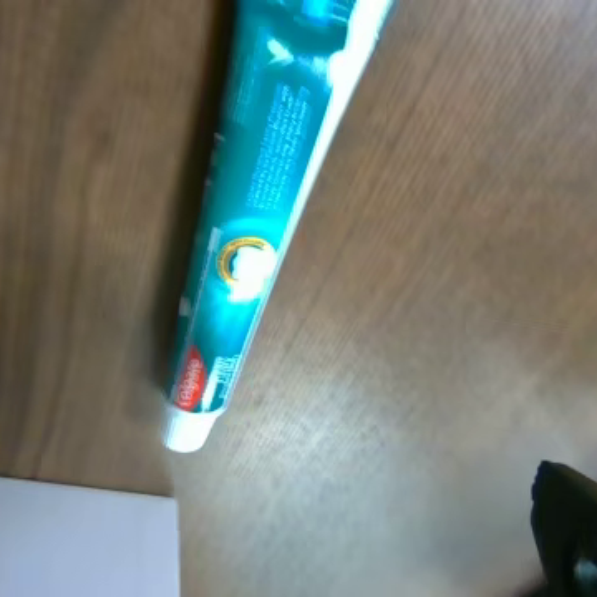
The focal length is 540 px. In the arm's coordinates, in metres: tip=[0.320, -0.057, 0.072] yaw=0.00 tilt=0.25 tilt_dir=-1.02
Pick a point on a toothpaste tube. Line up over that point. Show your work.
Toothpaste tube: pixel (257, 232)
Going straight down, the gripper lands at: (218, 286)
Gap right in the image ≈ 0.010 m
Gap up in the image ≈ 0.015 m
Image right, in the arm's axes = (cos(yaw), sin(yaw)) = (cos(0.00), sin(0.00)) = (1.000, 0.000)
Image up, in the arm's axes = (-sin(yaw), cos(yaw)) = (0.000, 1.000)
Move = gap right · image right + gap up · image up = 0.010 · (1.000, 0.000) + 0.015 · (0.000, 1.000) = (0.010, 0.015) m
New position = tip + move = (0.320, -0.057) + (0.010, 0.015) = (0.330, -0.042) m
Distance to move = √(0.010² + 0.015²) = 0.018 m
Already lined up (within 0.02 m)? 0.018 < 0.02, so yes
